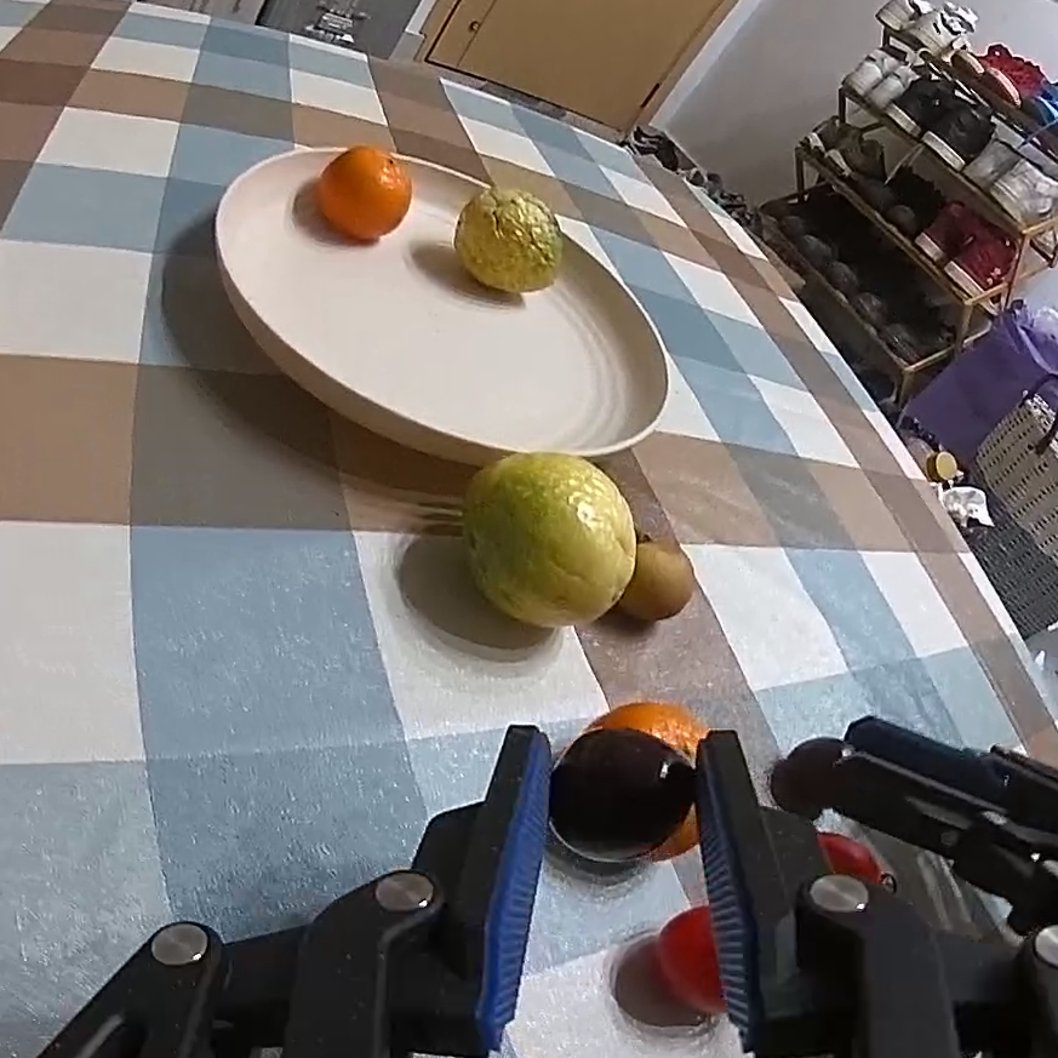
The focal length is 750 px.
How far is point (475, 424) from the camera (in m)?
0.266
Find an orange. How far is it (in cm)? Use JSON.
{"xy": [361, 194], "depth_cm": 27.4}
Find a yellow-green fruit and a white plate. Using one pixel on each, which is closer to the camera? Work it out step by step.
Yellow-green fruit: pixel (550, 533), depth ≈ 19.6 cm
White plate: pixel (442, 364), depth ≈ 27.6 cm
Compare the depths: 19.6 < 27.6
Answer: yellow-green fruit
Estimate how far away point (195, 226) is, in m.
0.249
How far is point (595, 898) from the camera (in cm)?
18.1
